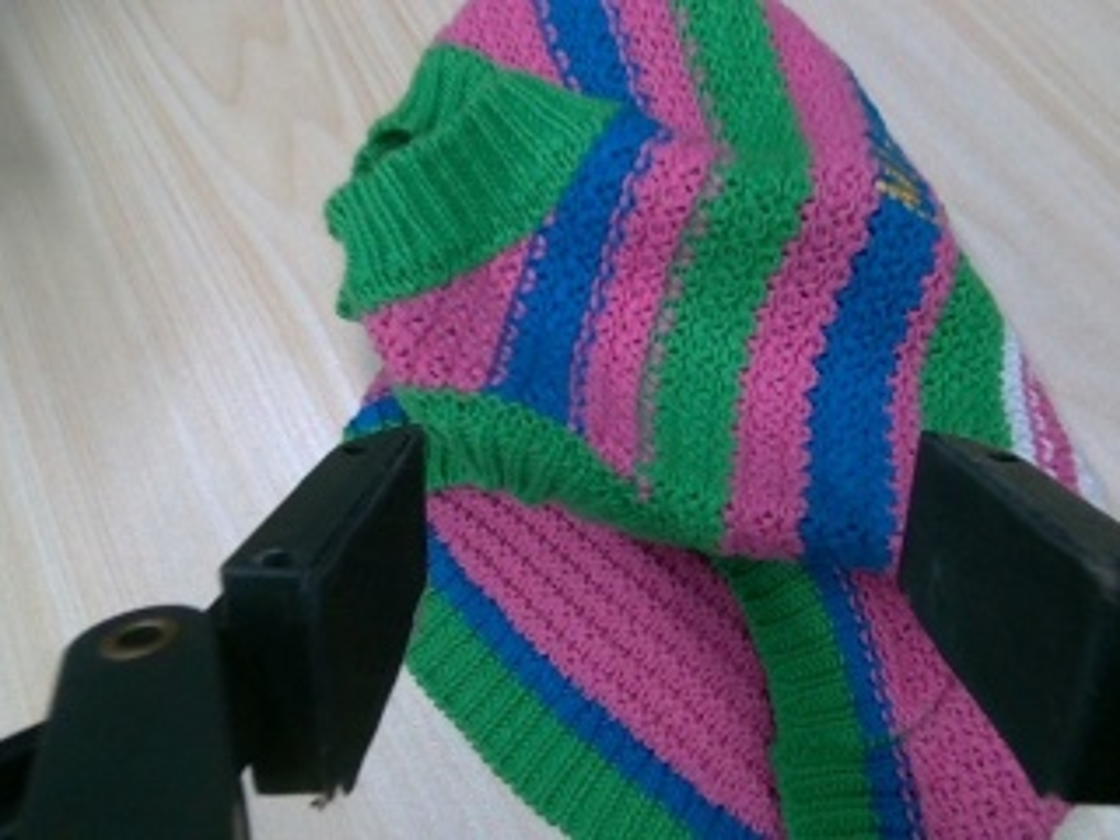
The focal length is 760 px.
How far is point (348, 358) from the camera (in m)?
0.189
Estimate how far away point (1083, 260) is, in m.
0.165
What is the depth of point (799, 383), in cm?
13.8
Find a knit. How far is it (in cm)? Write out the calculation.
Pixel: (666, 295)
Opposite edges: (358, 418), (1055, 418)
Size in the image = 1055 - 358 = 697 px
True size ≈ 14.3 cm
Depth = focal length · true size / size in the image = 760 · 14.3 / 697 = 15.6 cm
